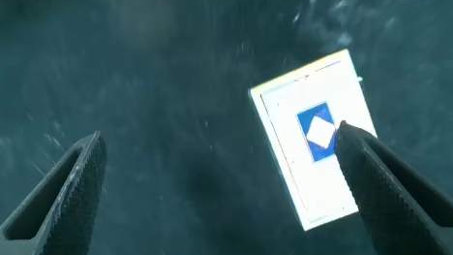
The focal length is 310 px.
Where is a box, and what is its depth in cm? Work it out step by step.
Position in the image: (298, 178)
Opposite edges: (298, 69), (355, 211)
Size in pixels = √((355 − 298)² + (211 − 69)²) = 153 px
Actual size ≈ 9.6 cm
Depth = focal length × actual size ÷ size in pixels = 310 × 9.6 ÷ 153 = 19.5 cm
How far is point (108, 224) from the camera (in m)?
0.220
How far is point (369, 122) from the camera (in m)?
0.190
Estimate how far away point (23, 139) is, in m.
0.213
